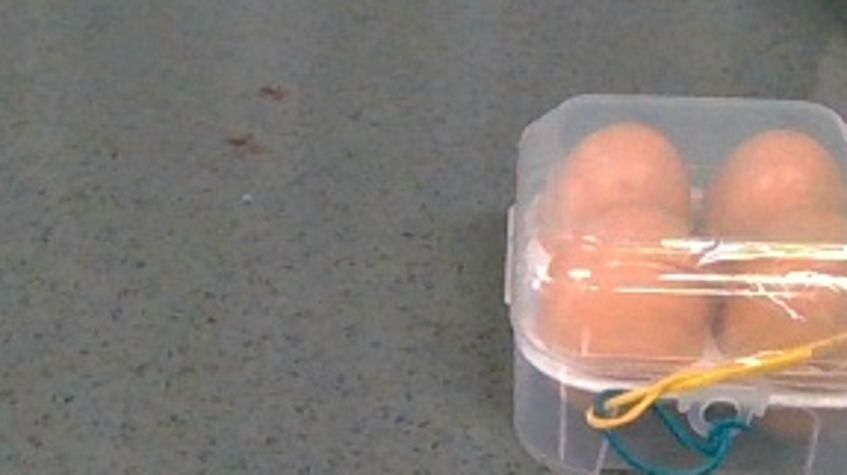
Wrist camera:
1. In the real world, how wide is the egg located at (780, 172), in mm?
approx. 36mm
